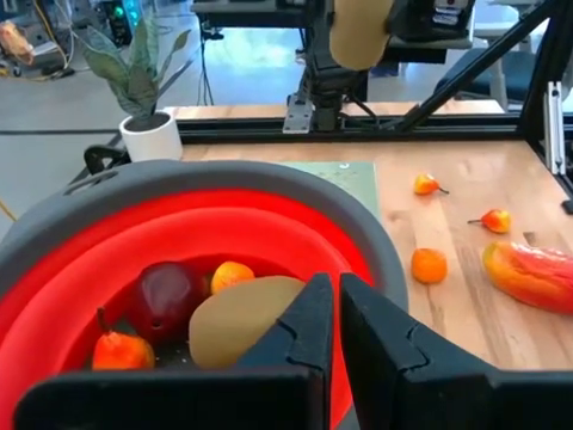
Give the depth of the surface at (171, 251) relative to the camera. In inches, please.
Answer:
9.8 inches
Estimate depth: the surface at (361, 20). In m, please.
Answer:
0.296 meters
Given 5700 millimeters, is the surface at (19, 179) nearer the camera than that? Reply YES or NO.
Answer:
YES
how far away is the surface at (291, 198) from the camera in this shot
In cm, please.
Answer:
22.8 centimeters
